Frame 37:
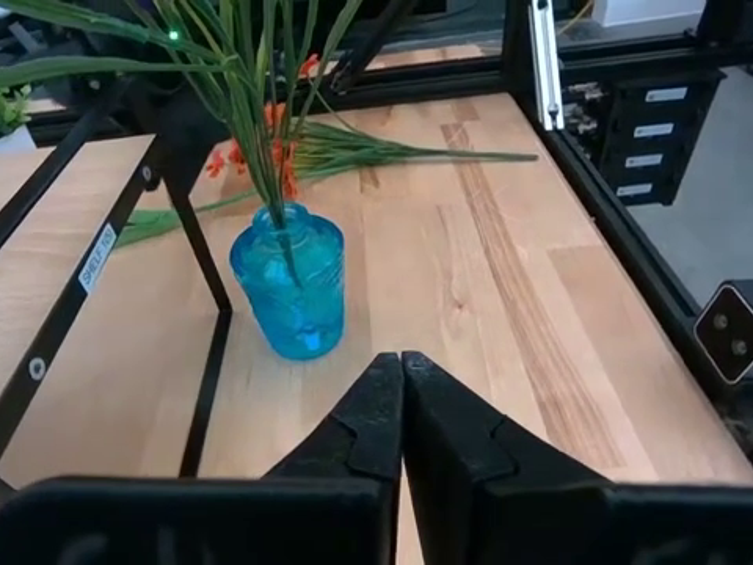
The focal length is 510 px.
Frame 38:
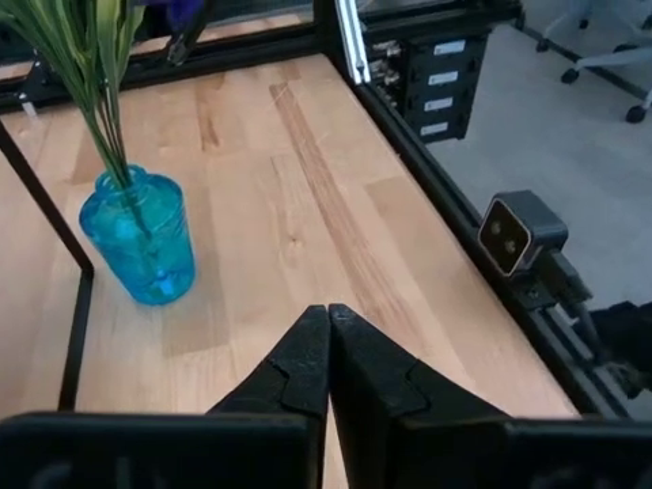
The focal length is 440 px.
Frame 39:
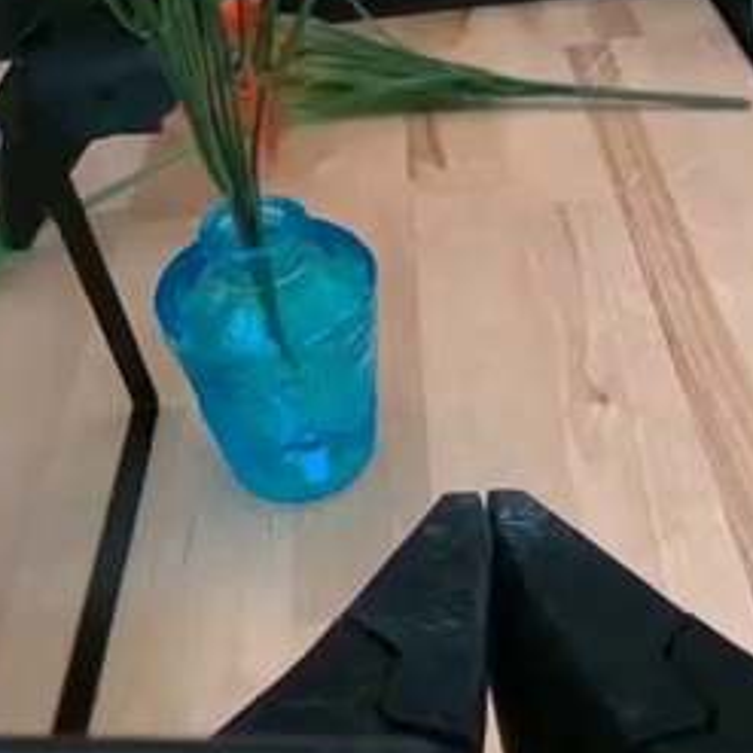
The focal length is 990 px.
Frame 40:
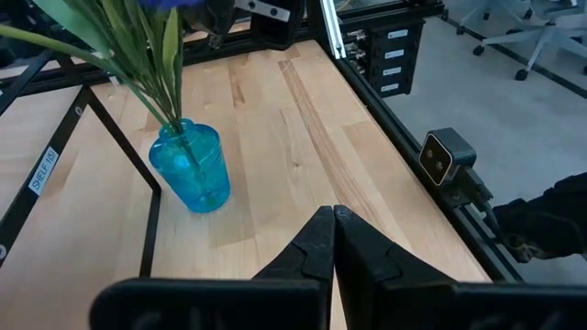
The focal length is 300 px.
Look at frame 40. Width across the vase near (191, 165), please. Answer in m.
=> 0.063 m
